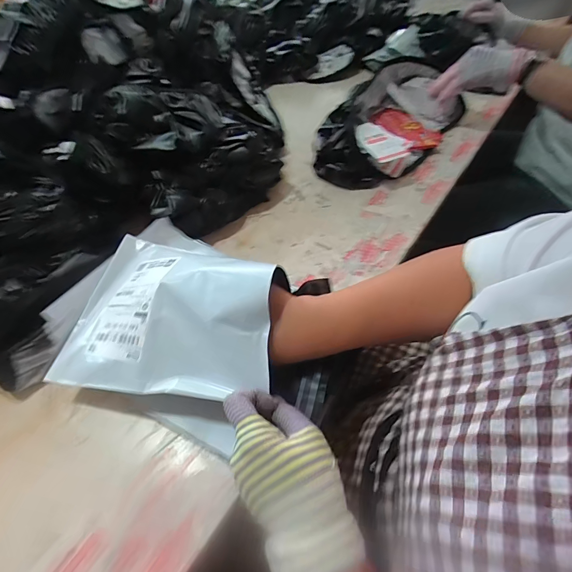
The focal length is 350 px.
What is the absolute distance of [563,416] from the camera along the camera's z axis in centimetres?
20.4

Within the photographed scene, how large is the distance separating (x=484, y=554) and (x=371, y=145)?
0.581m

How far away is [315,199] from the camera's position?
623 mm

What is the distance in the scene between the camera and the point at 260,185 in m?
0.579

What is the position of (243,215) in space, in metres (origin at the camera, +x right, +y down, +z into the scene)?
(-0.071, -0.117, 0.580)

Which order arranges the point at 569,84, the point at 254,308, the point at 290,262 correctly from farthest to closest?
the point at 569,84 → the point at 290,262 → the point at 254,308

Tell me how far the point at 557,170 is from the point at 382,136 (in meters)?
0.560

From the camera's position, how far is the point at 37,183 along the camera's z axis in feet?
1.610

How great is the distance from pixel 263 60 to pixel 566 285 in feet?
2.807

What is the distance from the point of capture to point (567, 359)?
0.715 ft

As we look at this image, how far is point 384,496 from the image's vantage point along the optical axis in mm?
331

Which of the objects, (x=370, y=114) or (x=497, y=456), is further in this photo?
(x=370, y=114)

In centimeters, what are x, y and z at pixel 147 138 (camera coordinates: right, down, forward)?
(-21.9, -23.2, 54.9)

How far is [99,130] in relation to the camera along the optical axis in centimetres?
52.9

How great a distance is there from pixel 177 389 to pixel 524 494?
0.277m

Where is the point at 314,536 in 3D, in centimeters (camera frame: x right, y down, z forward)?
(2.0, 17.7, 24.7)

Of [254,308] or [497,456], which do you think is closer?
[497,456]

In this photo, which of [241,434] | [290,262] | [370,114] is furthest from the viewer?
[370,114]

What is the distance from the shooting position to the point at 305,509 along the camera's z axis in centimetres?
25.6

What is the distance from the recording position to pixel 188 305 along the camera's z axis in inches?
13.98

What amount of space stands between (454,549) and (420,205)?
0.502 m

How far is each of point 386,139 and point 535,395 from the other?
0.525 metres
